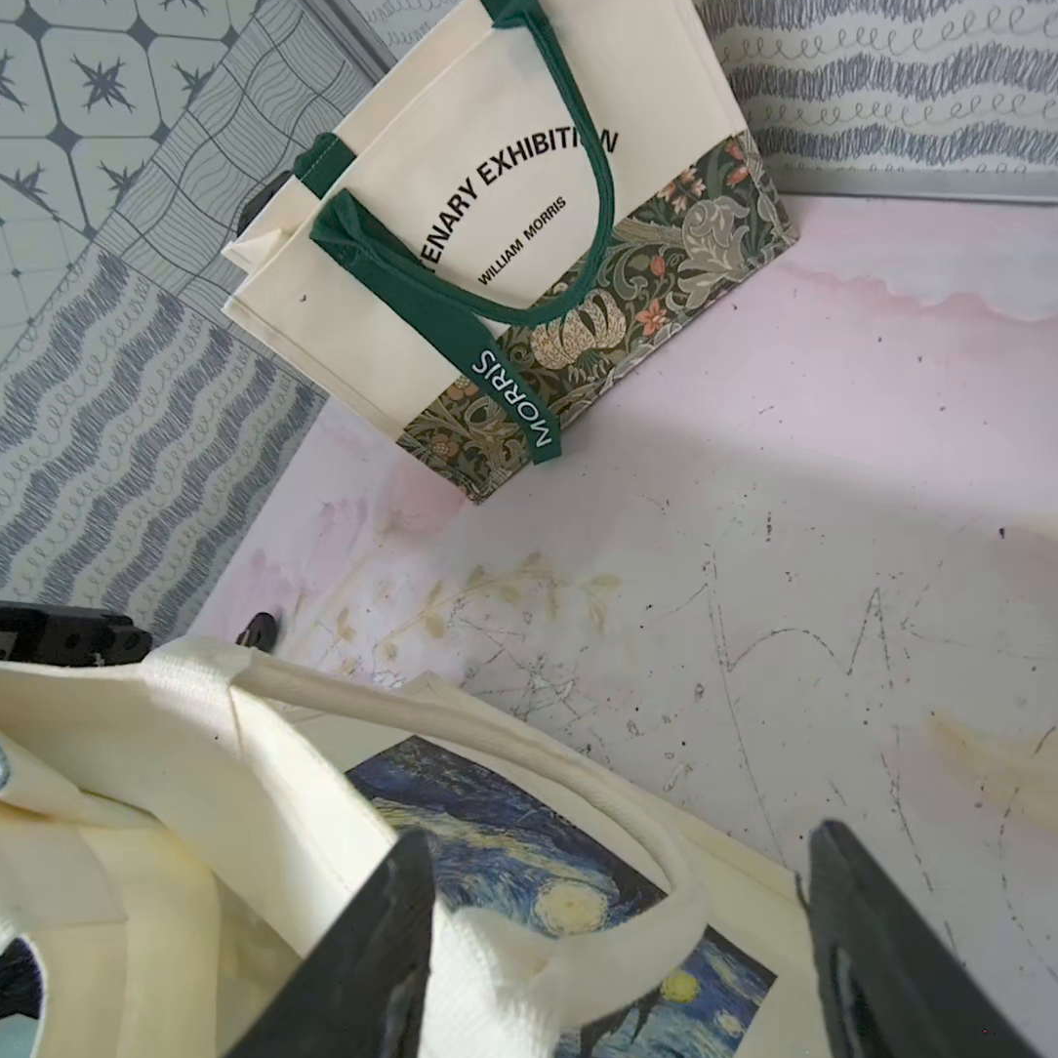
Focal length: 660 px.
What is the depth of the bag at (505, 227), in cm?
43.1
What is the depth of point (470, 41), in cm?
42.9
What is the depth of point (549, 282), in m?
0.49
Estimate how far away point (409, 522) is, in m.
0.62
